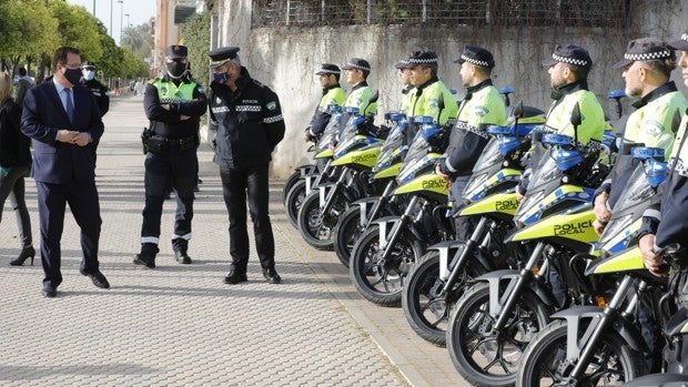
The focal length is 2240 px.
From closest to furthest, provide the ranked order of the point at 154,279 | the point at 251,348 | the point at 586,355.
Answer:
1. the point at 586,355
2. the point at 251,348
3. the point at 154,279

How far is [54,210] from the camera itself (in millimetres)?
17258

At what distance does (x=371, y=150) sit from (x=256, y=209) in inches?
81.7

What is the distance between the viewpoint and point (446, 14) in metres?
32.6

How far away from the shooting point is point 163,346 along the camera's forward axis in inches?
559

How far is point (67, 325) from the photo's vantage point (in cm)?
1535

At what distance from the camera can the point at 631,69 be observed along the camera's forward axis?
11.1 metres

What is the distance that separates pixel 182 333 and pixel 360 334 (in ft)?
3.92

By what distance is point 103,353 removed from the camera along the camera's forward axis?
13796 millimetres

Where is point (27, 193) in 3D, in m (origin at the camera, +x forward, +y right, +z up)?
(31.60, -4.47, 0.00)

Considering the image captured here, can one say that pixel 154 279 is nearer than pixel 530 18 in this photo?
Yes

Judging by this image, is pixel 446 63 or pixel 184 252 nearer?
pixel 184 252

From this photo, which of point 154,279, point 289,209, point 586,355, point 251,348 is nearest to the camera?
point 586,355

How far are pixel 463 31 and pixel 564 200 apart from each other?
20.8 metres

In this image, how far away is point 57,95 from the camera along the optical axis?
17.3m

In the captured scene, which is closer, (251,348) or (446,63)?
(251,348)

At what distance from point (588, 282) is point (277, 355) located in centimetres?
259

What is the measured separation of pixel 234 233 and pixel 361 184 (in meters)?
2.88

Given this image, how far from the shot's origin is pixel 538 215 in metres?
11.8

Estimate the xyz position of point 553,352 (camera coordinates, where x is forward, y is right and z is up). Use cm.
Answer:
(1014, 95, -72)

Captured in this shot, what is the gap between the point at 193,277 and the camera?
1914 cm

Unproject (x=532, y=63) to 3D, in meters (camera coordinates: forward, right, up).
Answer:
(32.12, 2.70, 1.86)

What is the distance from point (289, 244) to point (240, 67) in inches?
187
